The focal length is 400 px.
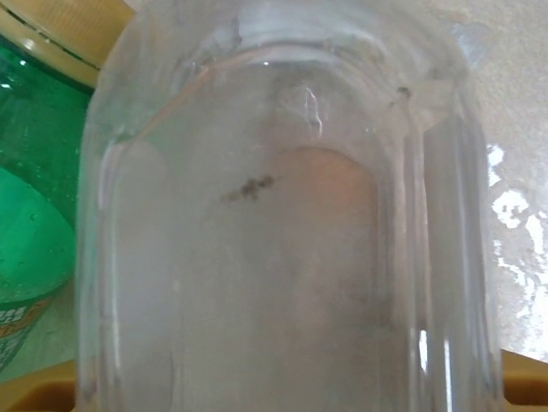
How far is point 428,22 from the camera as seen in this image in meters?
0.10

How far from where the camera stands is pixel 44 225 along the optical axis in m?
0.09

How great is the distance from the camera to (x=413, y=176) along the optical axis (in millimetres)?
101

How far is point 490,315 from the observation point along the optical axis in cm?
9.4

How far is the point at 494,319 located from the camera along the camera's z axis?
0.09m

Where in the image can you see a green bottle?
(11, 238)

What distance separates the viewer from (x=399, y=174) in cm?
10.2

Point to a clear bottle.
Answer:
(291, 247)

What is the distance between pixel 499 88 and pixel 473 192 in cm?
2.5

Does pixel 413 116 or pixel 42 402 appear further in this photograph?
pixel 413 116

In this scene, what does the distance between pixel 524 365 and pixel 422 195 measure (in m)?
0.04

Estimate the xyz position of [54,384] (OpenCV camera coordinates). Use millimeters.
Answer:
(-38, 30, 69)

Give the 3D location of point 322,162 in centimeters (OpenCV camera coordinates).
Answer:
(1.2, -1.1, 10.3)

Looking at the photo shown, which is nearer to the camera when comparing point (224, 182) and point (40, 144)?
point (40, 144)

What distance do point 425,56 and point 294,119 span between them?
36 millimetres

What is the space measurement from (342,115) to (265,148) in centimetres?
2.2

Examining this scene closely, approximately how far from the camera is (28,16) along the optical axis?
0.235 feet

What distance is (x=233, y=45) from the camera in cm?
10.2

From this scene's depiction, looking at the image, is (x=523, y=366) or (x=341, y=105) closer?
(x=523, y=366)
